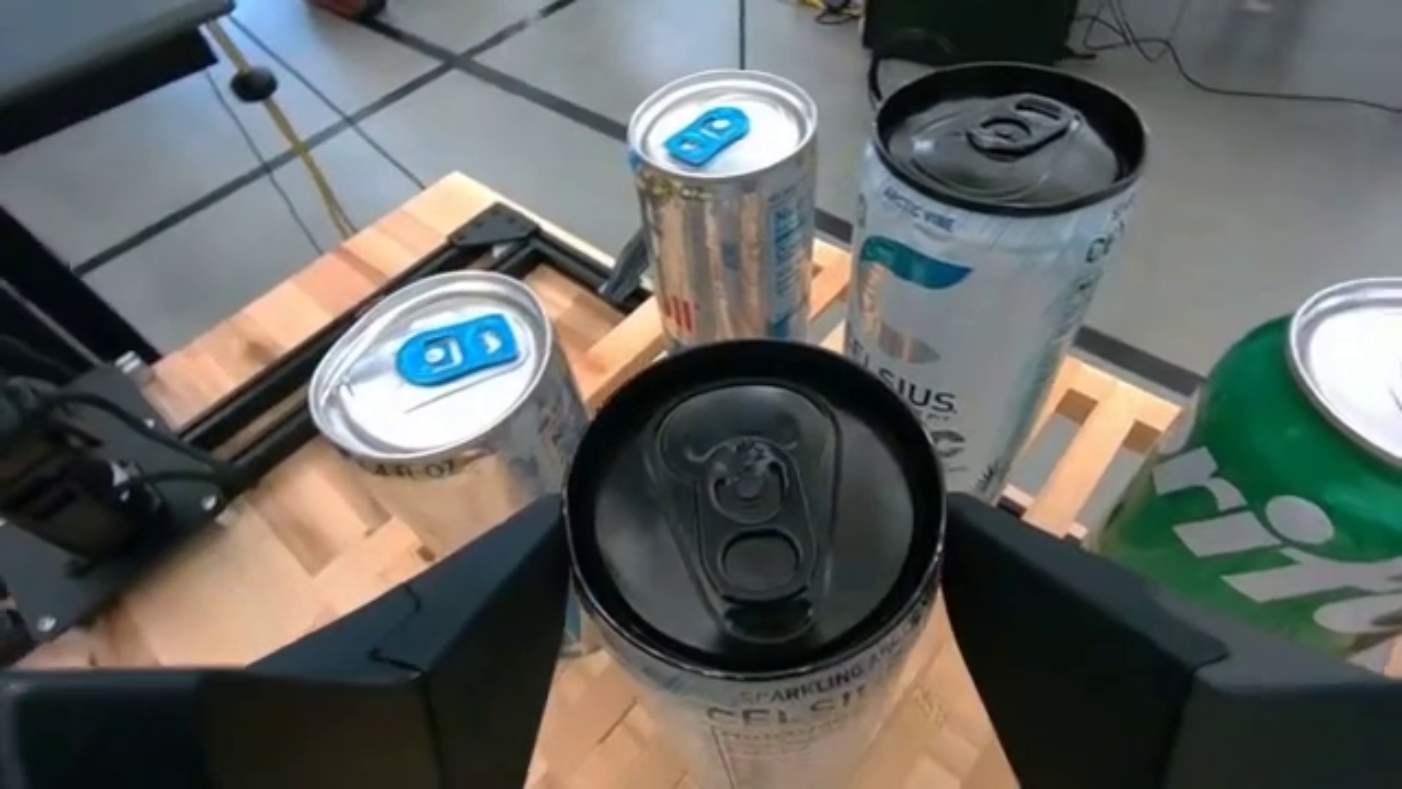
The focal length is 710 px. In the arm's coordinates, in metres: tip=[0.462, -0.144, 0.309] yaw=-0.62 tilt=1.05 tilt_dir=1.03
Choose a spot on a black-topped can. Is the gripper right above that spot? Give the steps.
Black-topped can: at (759, 546)
Going straight down, the gripper lands at: (761, 518)
Offset right in the image ≈ 0.000 m
Offset up in the image ≈ -0.011 m
Image right, in the arm's axes = (cos(yaw), sin(yaw)) = (cos(-0.62), sin(-0.62)) = (0.814, -0.581)
Image up, in the arm's axes = (-sin(yaw), cos(yaw)) = (0.581, 0.814)
Move = offset right × image right + offset up × image up = 0.000 × (0.814, -0.581) + (-0.011) × (0.581, 0.814) = (-0.006, -0.009) m
Goal = tip + move = (0.462, -0.144) + (-0.006, -0.009) = (0.456, -0.153) m
Length of the move = √((-0.006)² + (-0.009)²) = 0.011 m
Lined up (within 0.02 m)? 0.011 < 0.02, so yes
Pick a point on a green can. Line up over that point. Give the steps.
Green can: at (1293, 483)
Going straight down, the gripper lands at: (761, 518)
Offset right in the image ≈ 0.108 m
Offset up in the image ≈ 0.023 m
Image right, in the arm's axes = (cos(yaw), sin(yaw)) = (cos(-0.62), sin(-0.62)) = (0.814, -0.581)
Image up, in the arm's axes = (-sin(yaw), cos(yaw)) = (0.581, 0.814)
Move = offset right × image right + offset up × image up = 0.108 × (0.814, -0.581) + 0.023 × (0.581, 0.814) = (0.101, -0.044) m
Goal = tip + move = (0.462, -0.144) + (0.101, -0.044) = (0.563, -0.188) m
Length of the move = √(0.101² + (-0.044)²) = 0.110 m
Already lined up (within 0.02 m)? 0.110 ≥ 0.02, so no
